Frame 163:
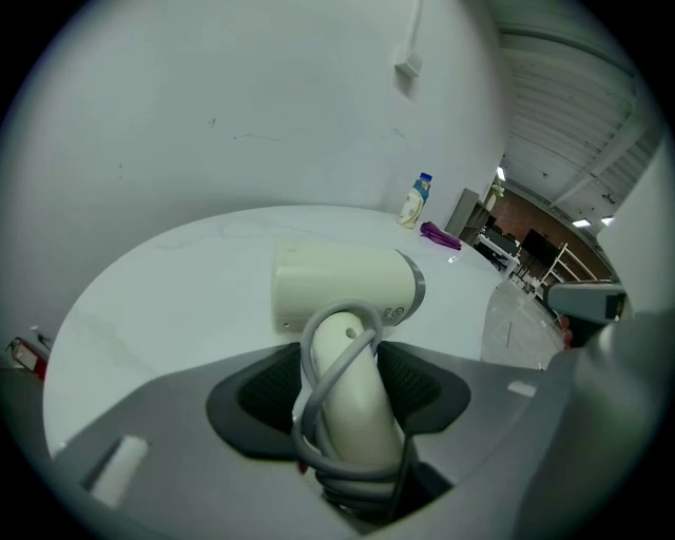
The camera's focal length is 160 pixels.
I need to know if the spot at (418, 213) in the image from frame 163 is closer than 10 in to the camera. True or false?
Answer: False.
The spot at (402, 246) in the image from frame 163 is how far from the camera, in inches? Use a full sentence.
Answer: The depth of the spot at (402, 246) in the image from frame 163 is 15.8 in.
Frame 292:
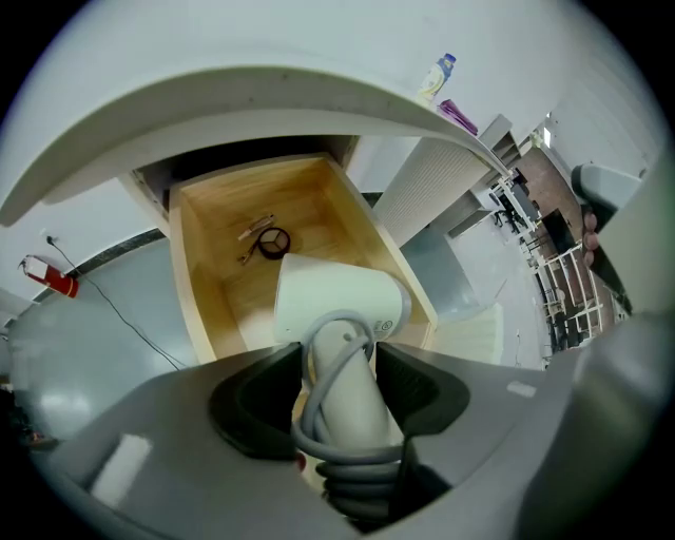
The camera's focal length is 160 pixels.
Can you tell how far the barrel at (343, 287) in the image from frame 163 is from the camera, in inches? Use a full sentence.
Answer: Seen from the camera, the barrel at (343, 287) in the image from frame 163 lies at a depth of 3.6 in.
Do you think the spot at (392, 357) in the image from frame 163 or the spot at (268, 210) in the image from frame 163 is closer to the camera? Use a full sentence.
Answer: The nearer to the camera, of the spot at (392, 357) in the image from frame 163 and the spot at (268, 210) in the image from frame 163, is the spot at (392, 357) in the image from frame 163.
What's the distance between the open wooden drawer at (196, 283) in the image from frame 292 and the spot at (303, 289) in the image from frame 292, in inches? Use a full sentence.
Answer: The 3D distance between the open wooden drawer at (196, 283) in the image from frame 292 and the spot at (303, 289) in the image from frame 292 comes to 4.4 in.
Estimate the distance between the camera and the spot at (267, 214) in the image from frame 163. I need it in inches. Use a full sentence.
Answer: The z-distance from the camera to the spot at (267, 214) in the image from frame 163 is 14.7 in.
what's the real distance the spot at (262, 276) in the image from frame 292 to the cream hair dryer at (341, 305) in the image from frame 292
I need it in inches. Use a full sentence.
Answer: The real-world distance between the spot at (262, 276) in the image from frame 292 and the cream hair dryer at (341, 305) in the image from frame 292 is approximately 6.4 in.
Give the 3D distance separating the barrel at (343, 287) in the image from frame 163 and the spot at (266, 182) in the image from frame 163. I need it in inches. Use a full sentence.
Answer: The estimated distance from the spot at (266, 182) in the image from frame 163 to the barrel at (343, 287) in the image from frame 163 is 17.1 in.
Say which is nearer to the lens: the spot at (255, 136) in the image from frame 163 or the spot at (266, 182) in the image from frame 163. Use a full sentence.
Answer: When the spot at (255, 136) in the image from frame 163 and the spot at (266, 182) in the image from frame 163 are compared by distance to the camera, the closer is the spot at (255, 136) in the image from frame 163.
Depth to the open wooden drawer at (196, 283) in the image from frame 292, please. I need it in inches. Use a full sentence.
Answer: Along the camera's viewing axis, the open wooden drawer at (196, 283) in the image from frame 292 is 4.6 in out.
